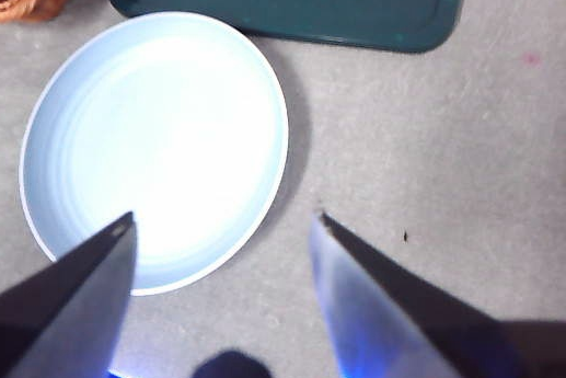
How far should the end effector advance along its axis to be level with the blue plate at (156,147) in centimeters? Digits only.
22.6

Would the gripper have to move left or right to meet the blue plate at (156,147)?
left

